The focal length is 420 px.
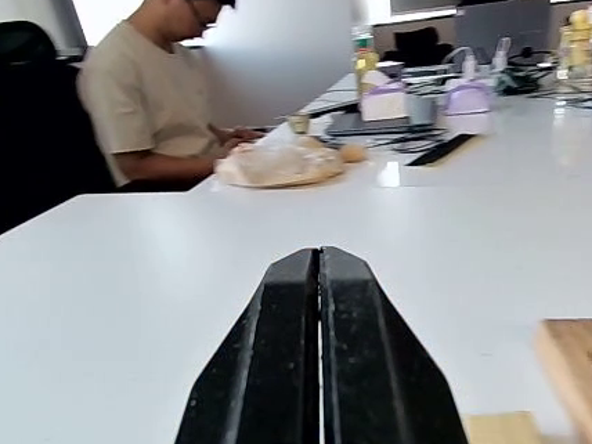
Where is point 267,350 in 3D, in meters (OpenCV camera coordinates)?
(-0.004, 0.020, 0.064)

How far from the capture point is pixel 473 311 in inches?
12.30

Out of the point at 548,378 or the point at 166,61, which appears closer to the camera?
the point at 548,378

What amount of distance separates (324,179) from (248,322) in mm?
584

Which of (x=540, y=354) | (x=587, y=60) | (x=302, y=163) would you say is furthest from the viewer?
(x=587, y=60)

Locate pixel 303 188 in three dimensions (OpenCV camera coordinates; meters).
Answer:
(0.012, -0.049, 0.621)

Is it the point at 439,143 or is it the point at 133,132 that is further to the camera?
the point at 133,132

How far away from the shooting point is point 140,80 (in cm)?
106.3

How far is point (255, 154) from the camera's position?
26.24 inches

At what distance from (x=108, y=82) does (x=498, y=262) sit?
96.6 cm

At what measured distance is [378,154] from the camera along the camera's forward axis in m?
0.735

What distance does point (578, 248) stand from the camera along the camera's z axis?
375 mm

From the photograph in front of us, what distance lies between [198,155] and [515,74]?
2.824 feet

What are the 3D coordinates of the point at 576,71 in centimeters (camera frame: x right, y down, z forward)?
(65.1, -35.0, 97.2)

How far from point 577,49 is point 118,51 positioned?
107.5 centimetres

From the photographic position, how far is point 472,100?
93.7 centimetres

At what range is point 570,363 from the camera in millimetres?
227

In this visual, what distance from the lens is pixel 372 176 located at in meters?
0.635

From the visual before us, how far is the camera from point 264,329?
0.220 ft

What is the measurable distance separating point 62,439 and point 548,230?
0.439m

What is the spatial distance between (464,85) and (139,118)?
774mm

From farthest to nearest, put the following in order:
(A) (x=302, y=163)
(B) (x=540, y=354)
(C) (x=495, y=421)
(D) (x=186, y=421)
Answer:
(A) (x=302, y=163), (B) (x=540, y=354), (C) (x=495, y=421), (D) (x=186, y=421)
